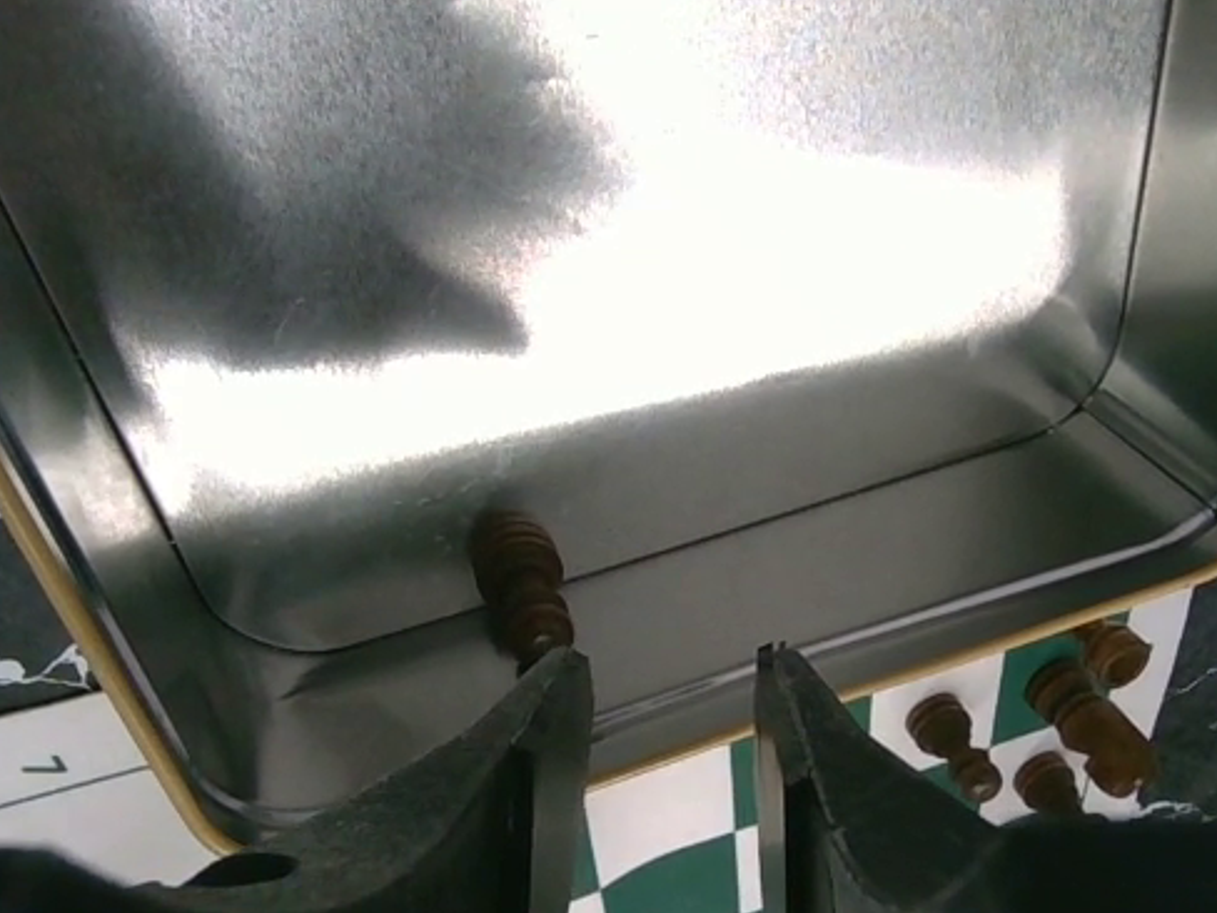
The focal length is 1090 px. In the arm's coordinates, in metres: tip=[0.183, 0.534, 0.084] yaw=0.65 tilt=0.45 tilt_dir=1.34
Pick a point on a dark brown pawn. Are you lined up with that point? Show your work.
Dark brown pawn: pixel (519, 567)
Going straight down, the gripper lands at: (560, 469)
Offset right in the picture ≈ -0.010 m
Offset up in the picture ≈ -0.013 m
Picture right, in the arm's axes = (cos(yaw), sin(yaw)) = (cos(0.65), sin(0.65)) = (0.796, 0.605)
Picture up, in the arm's axes = (-sin(yaw), cos(yaw)) = (-0.605, 0.796)
Move = offset right · picture right + offset up · picture up = -0.010 · (0.796, 0.605) + (-0.013) · (-0.605, 0.796) = (0.000, -0.016) m
Goal = tip + move = (0.183, 0.534) + (0.000, -0.016) = (0.183, 0.518) m
Length of the move = √(0.000² + (-0.016)²) = 0.016 m
Lined up (within 0.02 m)? 0.016 < 0.02, so yes
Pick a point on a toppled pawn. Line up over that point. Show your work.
Toppled pawn: pixel (936, 722)
Going straight down, the gripper lands at: (560, 469)
Offset right in the picture ≈ 0.088 m
Offset up in the picture ≈ -0.091 m
Picture right, in the arm's axes = (cos(yaw), sin(yaw)) = (cos(0.65), sin(0.65)) = (0.796, 0.605)
Picture up, in the arm's axes = (-sin(yaw), cos(yaw)) = (-0.605, 0.796)
Move = offset right · picture right + offset up · picture up = 0.088 · (0.796, 0.605) + (-0.091) · (-0.605, 0.796) = (0.125, -0.019) m
Goal = tip + move = (0.183, 0.534) + (0.125, -0.019) = (0.308, 0.515) m
Length of the move = √(0.125² + (-0.019)²) = 0.126 m
Lined up to begin with (within 0.02 m)? 0.126 ≥ 0.02, so no
